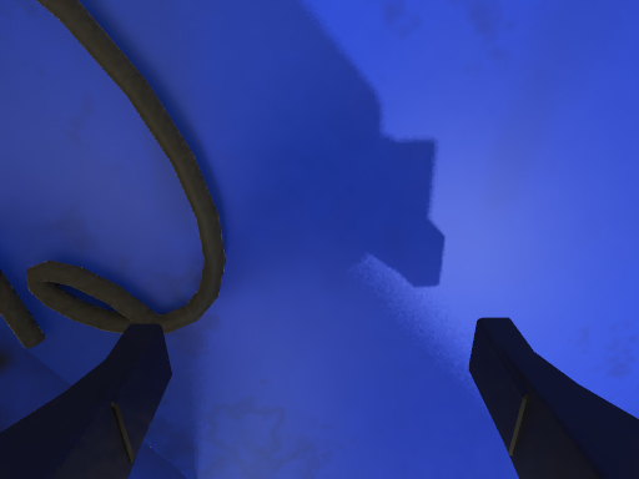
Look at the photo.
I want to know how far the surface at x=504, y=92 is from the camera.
The depth is 9.9 cm.
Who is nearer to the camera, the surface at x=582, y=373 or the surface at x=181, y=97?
The surface at x=181, y=97 sits closer.
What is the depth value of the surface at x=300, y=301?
About 12.2 cm from the camera.
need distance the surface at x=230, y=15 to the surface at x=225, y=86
It comes to 1.5 cm.
